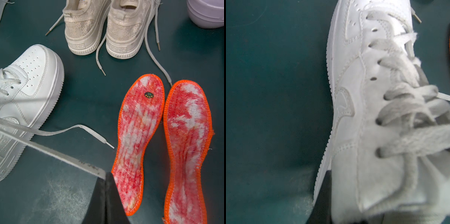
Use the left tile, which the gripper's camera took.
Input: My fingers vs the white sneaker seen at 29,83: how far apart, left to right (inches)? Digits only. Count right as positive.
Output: -5.3
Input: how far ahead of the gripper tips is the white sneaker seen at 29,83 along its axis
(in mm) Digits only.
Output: 156
